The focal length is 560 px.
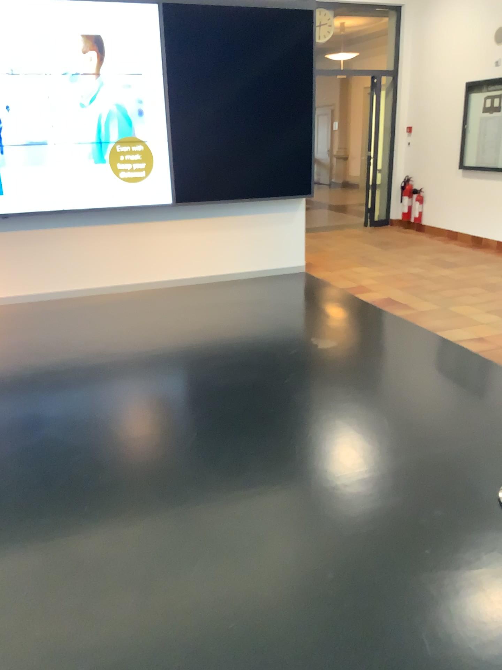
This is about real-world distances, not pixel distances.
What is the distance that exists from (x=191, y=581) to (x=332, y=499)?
730 millimetres

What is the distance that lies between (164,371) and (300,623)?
88.1 inches

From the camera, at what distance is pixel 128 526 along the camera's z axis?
7.54 feet

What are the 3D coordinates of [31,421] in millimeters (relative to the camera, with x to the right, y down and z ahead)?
(-1251, 536, 3209)

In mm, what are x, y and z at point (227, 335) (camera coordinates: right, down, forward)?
(-180, 59, 4508)

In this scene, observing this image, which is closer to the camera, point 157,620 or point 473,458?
point 157,620

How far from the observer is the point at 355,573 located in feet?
6.64

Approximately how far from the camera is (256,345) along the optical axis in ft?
14.0

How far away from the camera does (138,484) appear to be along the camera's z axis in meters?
2.58

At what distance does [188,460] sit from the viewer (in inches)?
109

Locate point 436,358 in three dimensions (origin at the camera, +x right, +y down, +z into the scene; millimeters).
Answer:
(1304, 216, 3914)

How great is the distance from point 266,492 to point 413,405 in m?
1.19

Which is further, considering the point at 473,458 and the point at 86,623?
the point at 473,458

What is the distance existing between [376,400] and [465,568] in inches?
53.8

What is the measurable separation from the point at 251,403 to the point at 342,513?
1114 millimetres

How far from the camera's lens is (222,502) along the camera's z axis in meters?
2.43

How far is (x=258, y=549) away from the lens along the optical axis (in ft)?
7.05

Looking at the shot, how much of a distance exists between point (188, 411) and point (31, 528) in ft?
3.80

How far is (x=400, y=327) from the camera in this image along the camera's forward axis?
15.0ft

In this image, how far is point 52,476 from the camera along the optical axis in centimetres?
266
